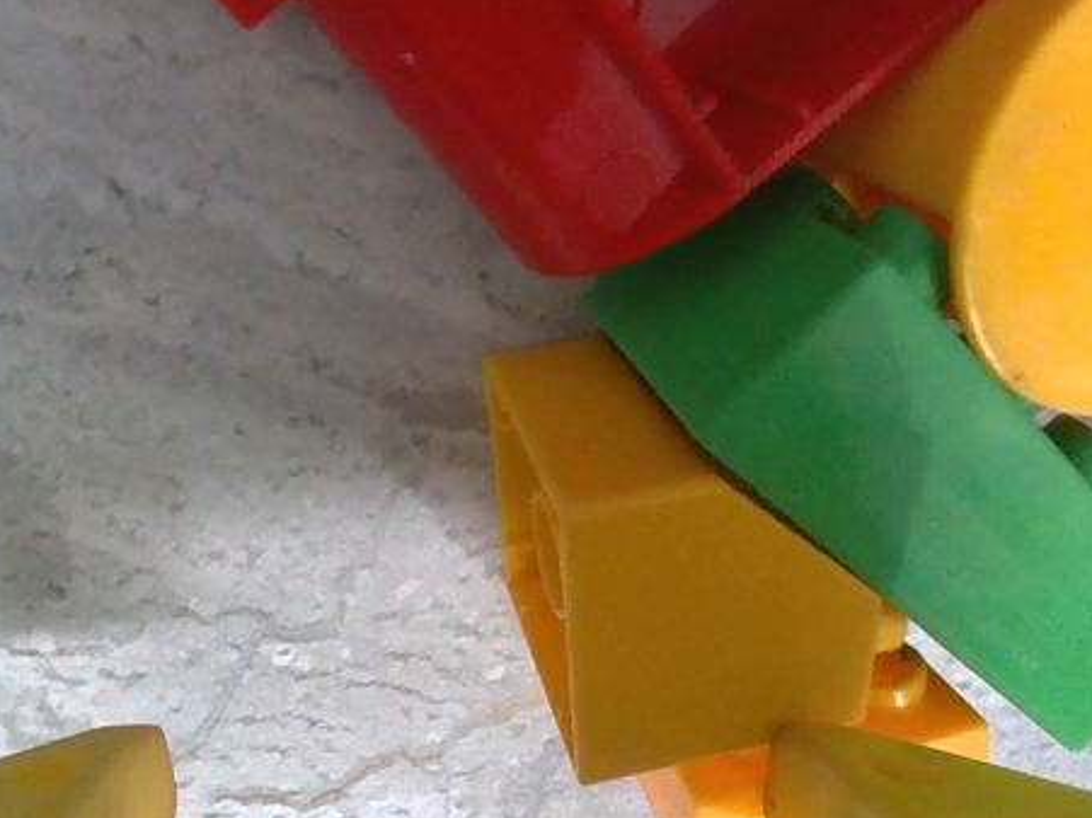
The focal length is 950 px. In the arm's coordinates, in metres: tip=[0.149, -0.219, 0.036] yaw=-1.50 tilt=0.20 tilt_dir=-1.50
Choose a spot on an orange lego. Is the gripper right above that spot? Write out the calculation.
Orange lego: at (688, 623)
Going straight down, the gripper lands at: (426, 618)
Gap right in the picture ≈ 0.018 m
Gap up in the picture ≈ 0.020 m
Picture right, in the arm's axes = (cos(yaw), sin(yaw)) = (cos(-1.50), sin(-1.50)) = (0.071, -0.997)
Picture up, in the arm's axes = (-sin(yaw), cos(yaw)) = (0.997, 0.071)
Move = gap right × picture right + gap up × picture up = 0.018 × (0.071, -0.997) + 0.020 × (0.997, 0.071) = (0.021, -0.017) m
Target = tip + move = (0.149, -0.219) + (0.021, -0.017) = (0.170, -0.236) m
Length of the move = √(0.021² + (-0.017)²) = 0.027 m
Lined up (within 0.02 m)? 0.027 ≥ 0.02, so no
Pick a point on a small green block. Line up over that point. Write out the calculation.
Small green block: at (800, 352)
Going straight down, the gripper lands at: (426, 618)
Gap right in the picture ≈ 0.024 m
Gap up in the picture ≈ 0.045 m
Picture right, in the arm's axes = (cos(yaw), sin(yaw)) = (cos(-1.50), sin(-1.50)) = (0.071, -0.997)
Picture up, in the arm's axes = (-sin(yaw), cos(yaw)) = (0.997, 0.071)
Move = gap right × picture right + gap up × picture up = 0.024 × (0.071, -0.997) + 0.045 × (0.997, 0.071) = (0.047, -0.021) m
Target = tip + move = (0.149, -0.219) + (0.047, -0.021) = (0.196, -0.240) m
Length of the move = √(0.047² + (-0.021)²) = 0.051 m
Lined up before moving (within 0.02 m)? 0.051 ≥ 0.02, so no
